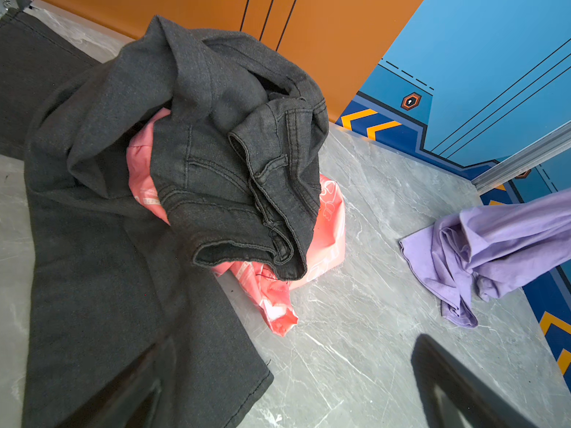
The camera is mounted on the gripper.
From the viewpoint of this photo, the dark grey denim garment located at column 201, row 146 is 25.8 cm away.
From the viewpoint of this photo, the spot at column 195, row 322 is 24.8 cm away.
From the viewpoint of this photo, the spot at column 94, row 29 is 41.9 cm away.
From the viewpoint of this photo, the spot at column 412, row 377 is 37.9 cm away.
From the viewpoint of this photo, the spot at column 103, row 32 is 42.4 cm away.
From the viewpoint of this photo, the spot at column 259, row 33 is 45.9 cm away.
